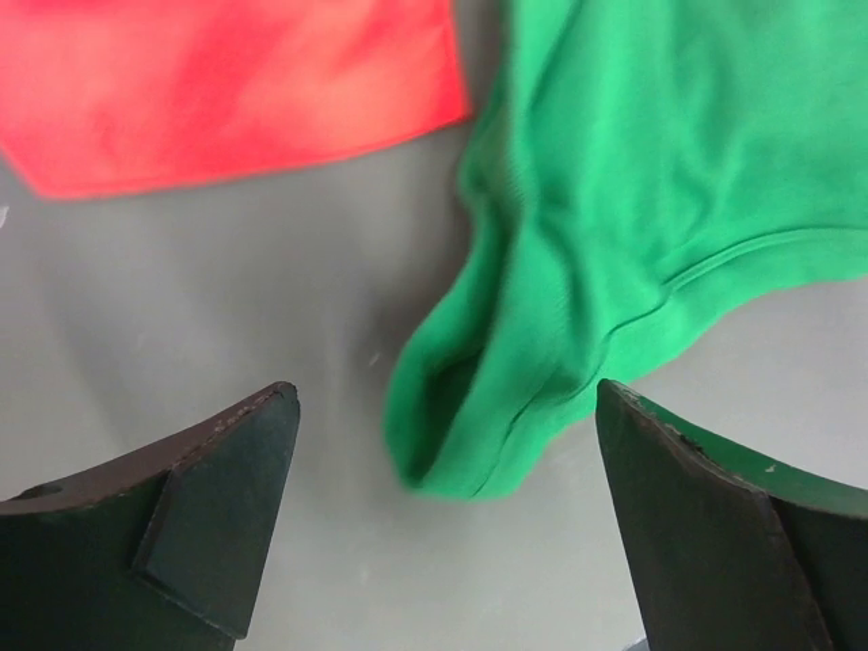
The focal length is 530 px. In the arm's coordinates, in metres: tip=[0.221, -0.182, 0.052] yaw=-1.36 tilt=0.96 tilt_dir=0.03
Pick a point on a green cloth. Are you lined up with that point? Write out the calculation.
Green cloth: at (665, 168)
Going straight down, the gripper lands at: (432, 391)
Gap right in the image ~ 0.080 m
Gap up in the image ~ 0.074 m
Image right, in the arm's axes = (cos(yaw), sin(yaw)) = (cos(-1.36), sin(-1.36)) = (0.209, -0.978)
Image up, in the arm's axes = (-sin(yaw), cos(yaw)) = (0.978, 0.209)
Move = gap right * image right + gap up * image up = 0.080 * (0.209, -0.978) + 0.074 * (0.978, 0.209) = (0.089, -0.063) m
New position = tip + move = (0.221, -0.182) + (0.089, -0.063) = (0.310, -0.245) m
Distance to move = sqrt(0.089**2 + (-0.063)**2) = 0.109 m
Lined up (within 0.02 m)? 0.109 >= 0.02, so no
